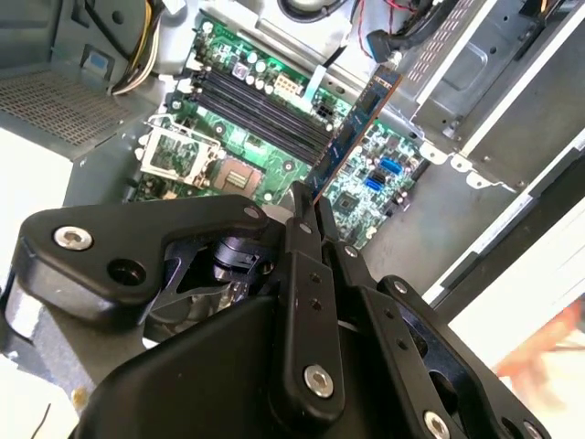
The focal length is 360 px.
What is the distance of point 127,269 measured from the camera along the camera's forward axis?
0.237ft

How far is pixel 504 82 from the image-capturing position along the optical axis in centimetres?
31.2

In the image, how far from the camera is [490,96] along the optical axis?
1.058 feet

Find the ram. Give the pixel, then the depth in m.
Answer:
(357, 123), 0.146 m

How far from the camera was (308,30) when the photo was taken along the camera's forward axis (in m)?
0.313

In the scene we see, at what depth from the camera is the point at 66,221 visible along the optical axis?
7.2cm

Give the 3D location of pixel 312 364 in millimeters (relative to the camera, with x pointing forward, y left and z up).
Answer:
(66, -4, -27)

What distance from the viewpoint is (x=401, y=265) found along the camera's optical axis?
327mm

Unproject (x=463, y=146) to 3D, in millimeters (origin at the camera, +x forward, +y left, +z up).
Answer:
(208, -100, 42)

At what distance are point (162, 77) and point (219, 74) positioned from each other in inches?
2.07

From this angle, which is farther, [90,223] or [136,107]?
[136,107]

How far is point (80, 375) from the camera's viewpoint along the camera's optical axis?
0.197 ft

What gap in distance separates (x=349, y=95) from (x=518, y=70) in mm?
141

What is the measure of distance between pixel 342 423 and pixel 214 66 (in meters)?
0.309

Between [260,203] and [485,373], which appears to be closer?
[485,373]

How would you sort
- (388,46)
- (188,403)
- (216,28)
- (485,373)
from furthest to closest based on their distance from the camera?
(216,28)
(388,46)
(485,373)
(188,403)

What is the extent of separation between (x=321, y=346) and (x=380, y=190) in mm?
314

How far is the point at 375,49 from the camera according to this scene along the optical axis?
276mm
